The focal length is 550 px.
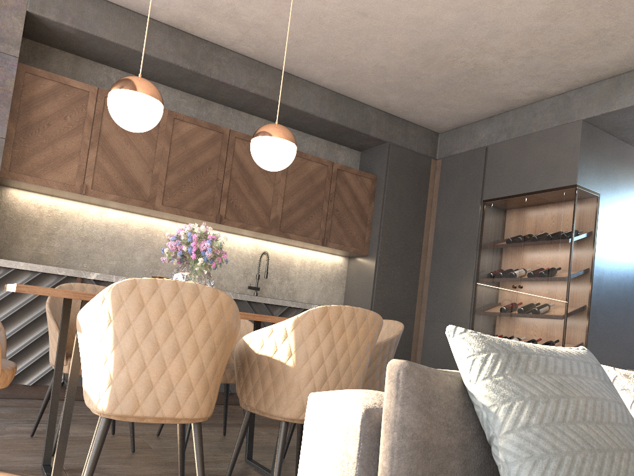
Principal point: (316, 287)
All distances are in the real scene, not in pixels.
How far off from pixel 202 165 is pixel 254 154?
2179 millimetres

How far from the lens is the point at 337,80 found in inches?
202

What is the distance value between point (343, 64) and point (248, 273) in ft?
6.95

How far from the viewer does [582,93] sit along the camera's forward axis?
4.68 meters

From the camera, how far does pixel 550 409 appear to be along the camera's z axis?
1.14 m

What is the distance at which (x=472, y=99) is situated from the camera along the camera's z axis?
518cm

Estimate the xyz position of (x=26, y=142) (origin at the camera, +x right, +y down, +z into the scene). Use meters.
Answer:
(-2.15, -1.08, 4.06)

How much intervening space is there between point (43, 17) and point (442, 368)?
181 inches

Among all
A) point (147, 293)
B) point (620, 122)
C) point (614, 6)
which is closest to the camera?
point (147, 293)

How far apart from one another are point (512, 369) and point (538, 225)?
407 centimetres

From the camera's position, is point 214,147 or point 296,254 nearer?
point 214,147

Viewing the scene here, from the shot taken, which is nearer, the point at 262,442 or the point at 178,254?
the point at 178,254

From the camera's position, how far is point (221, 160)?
192 inches

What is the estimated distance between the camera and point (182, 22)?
14.5 ft

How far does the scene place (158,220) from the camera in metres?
4.92

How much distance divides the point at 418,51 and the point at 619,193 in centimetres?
224

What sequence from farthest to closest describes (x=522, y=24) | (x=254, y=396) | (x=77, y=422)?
(x=522, y=24), (x=77, y=422), (x=254, y=396)

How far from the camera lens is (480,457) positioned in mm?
1207

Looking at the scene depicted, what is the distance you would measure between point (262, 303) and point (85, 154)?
186cm

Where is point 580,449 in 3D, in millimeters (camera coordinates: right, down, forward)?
(532, 326, 1105)

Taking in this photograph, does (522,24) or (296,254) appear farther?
(296,254)

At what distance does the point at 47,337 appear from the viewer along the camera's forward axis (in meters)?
3.94

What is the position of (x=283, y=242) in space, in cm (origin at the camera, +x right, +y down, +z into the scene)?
(-33, -46, 547)
